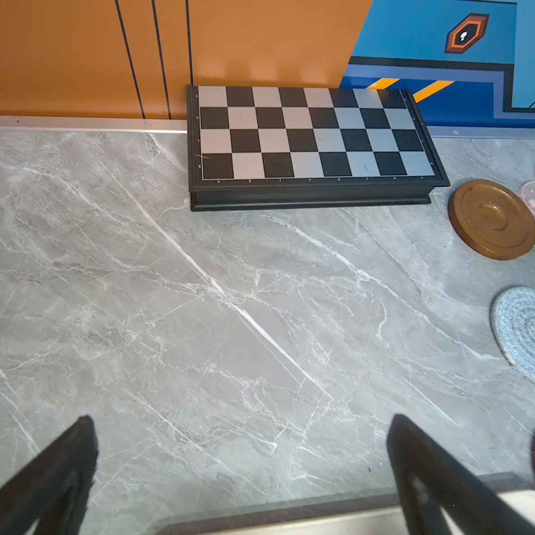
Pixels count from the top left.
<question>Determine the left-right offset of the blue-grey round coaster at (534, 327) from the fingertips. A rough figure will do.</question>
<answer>right by 34 cm</answer>
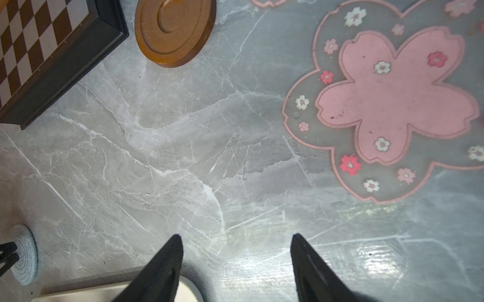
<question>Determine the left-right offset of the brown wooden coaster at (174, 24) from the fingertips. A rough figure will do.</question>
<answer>left by 7 cm</answer>
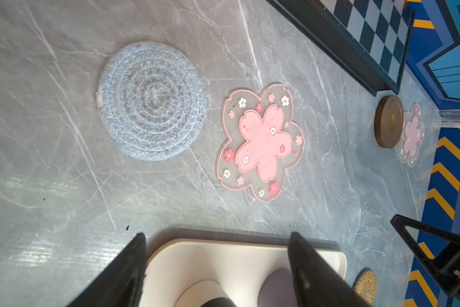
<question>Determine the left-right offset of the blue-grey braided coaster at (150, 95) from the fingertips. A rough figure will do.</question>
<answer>left by 6 cm</answer>
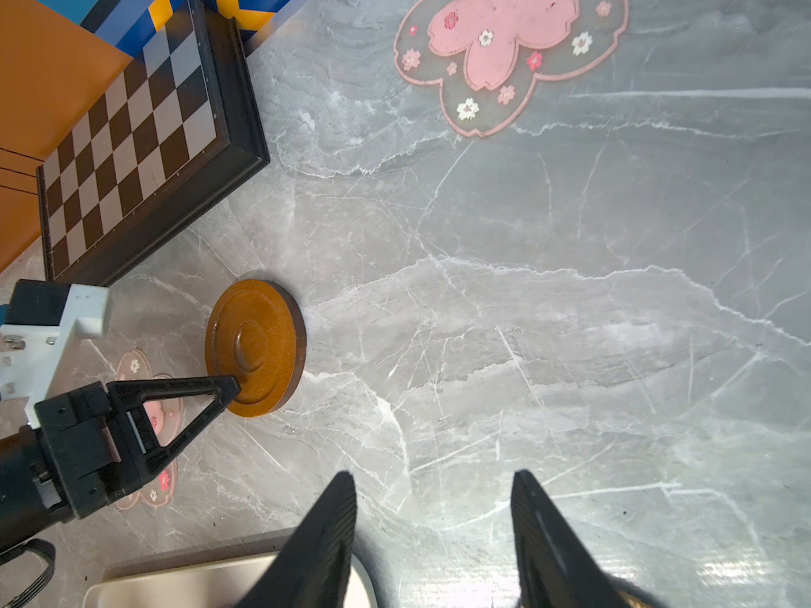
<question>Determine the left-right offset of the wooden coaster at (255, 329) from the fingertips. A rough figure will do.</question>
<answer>left by 15 cm</answer>
